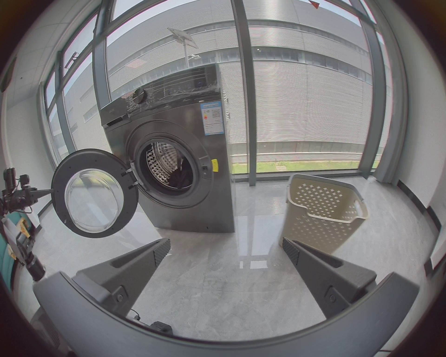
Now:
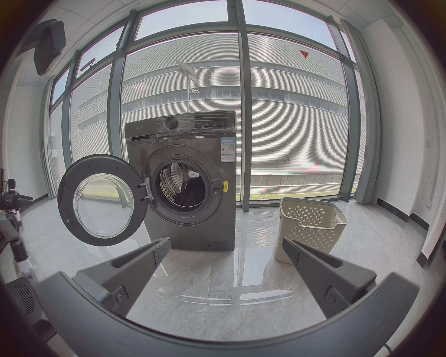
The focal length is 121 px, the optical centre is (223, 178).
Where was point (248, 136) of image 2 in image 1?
[251, 100]
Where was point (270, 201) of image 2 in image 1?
[280, 174]
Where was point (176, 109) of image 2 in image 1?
hidden
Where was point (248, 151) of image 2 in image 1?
[252, 117]
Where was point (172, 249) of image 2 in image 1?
[173, 230]
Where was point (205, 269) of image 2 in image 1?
[204, 253]
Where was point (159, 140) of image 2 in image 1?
[132, 119]
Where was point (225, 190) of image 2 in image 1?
[215, 170]
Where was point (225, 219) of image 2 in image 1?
[220, 202]
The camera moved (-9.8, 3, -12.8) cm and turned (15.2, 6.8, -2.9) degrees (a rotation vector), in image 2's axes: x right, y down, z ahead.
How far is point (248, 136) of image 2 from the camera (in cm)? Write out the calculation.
Match in image 1: (251, 100)
Lens distortion: too large to triangulate
Depth: about 100.4 cm
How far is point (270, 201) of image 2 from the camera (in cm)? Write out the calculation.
Match in image 1: (280, 174)
Lens distortion: small
Without the rotation = (280, 174) rotated by (-15.2, -6.8, 2.9) degrees = (264, 209)
Disparity in y = 209 - 201 = 8 px, too small to triangulate
Depth: about 131.1 cm
